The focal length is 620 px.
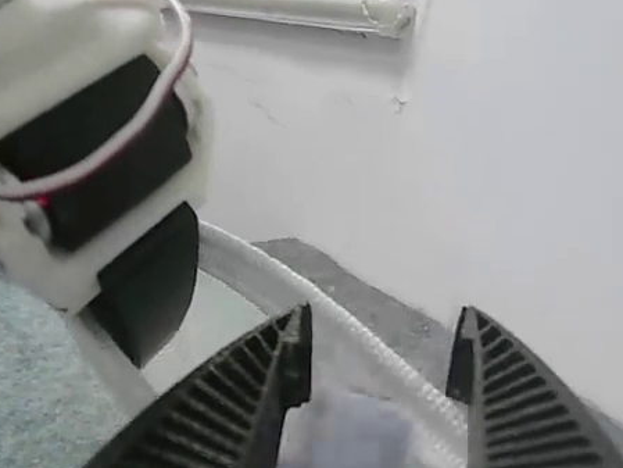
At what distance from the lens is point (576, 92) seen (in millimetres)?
430

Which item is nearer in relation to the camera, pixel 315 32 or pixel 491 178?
pixel 491 178

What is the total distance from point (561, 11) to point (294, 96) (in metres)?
0.31

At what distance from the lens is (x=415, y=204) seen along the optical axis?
1.818ft

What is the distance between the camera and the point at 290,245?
666mm

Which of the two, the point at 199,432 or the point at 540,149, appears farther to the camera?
the point at 540,149

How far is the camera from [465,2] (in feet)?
1.65

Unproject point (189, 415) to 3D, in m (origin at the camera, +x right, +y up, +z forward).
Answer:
(-0.018, -0.027, 0.096)

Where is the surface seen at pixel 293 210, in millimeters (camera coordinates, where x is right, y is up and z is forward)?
(-20, 26, 690)

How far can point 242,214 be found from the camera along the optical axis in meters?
0.77

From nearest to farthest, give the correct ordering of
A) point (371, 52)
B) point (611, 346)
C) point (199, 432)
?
point (199, 432) → point (611, 346) → point (371, 52)

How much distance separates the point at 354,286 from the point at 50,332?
0.828 ft

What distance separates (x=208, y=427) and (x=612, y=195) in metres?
0.39

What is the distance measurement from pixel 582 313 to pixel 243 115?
463 mm

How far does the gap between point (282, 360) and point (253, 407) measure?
0.02 meters

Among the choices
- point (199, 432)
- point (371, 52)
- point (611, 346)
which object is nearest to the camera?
point (199, 432)

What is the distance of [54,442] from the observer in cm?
33.4

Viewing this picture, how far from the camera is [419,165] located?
54.8 cm

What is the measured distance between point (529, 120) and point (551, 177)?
48 mm

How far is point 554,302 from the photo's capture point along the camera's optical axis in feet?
1.50

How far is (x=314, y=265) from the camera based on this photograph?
61.3cm

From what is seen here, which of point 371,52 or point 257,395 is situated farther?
point 371,52

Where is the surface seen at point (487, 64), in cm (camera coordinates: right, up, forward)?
(14.1, 13.6, 48.6)
